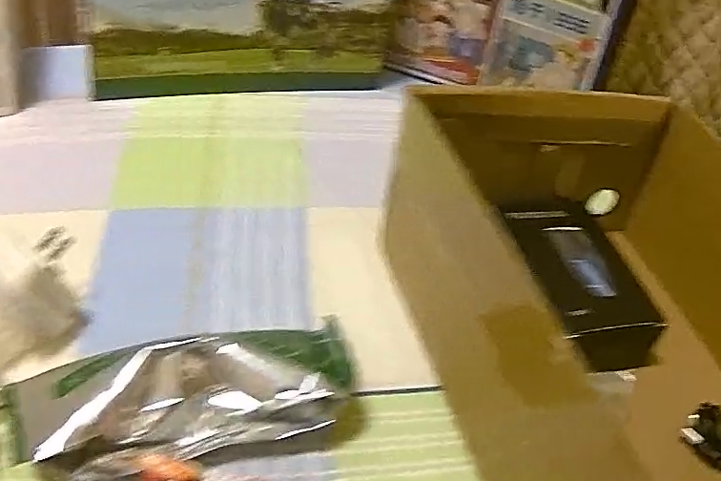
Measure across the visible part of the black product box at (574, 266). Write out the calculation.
True size: about 13.4 cm
Opposite edges: (532, 203), (640, 365)
Size in the image = sqrt((640 - 532)^2 + (365 - 203)^2) = 195 px
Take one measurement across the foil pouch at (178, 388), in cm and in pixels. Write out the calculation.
True size: about 6.1 cm
Opposite edges: (165, 340), (197, 457)
Size in the image = sqrt((197 - 165)^2 + (457 - 340)^2) = 121 px
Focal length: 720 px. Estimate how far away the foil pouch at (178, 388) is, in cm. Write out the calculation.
Distance from the camera = focal length * true size / size in the image = 720 * 6.1 / 121 = 36.3 cm
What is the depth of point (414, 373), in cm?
42.8
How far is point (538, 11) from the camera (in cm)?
60.5
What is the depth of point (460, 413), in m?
0.40
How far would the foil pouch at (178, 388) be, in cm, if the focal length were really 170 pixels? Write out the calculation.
Distance from the camera = focal length * true size / size in the image = 170 * 6.1 / 121 = 8.6 cm
